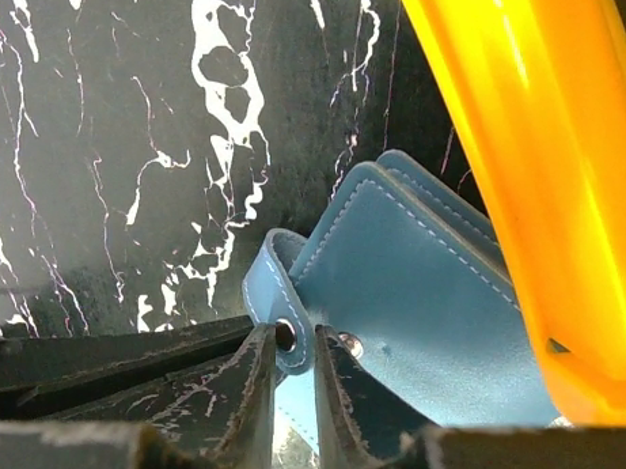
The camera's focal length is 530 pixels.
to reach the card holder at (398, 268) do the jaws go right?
Yes.

